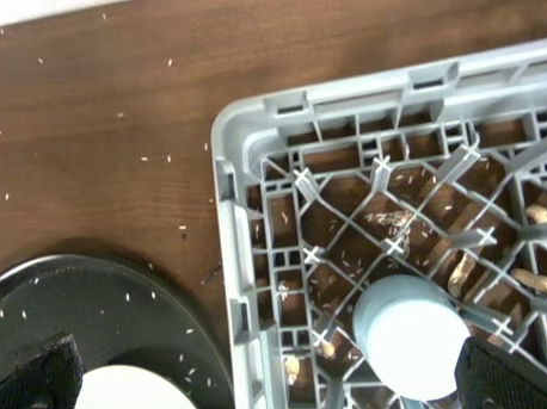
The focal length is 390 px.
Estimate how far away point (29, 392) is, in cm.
7.6
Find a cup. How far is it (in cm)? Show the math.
Pixel: (410, 334)
Edge pixels: (370, 366), (455, 310)
Span in pixels = sqrt((455 - 370)^2 + (366 - 310)^2) = 102 px
Physical span ≈ 5.7 cm
Distance = focal length * physical span / span in pixels = 390 * 5.7 / 102 = 21.8 cm
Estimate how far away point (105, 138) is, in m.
0.41
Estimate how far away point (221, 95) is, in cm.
38.8
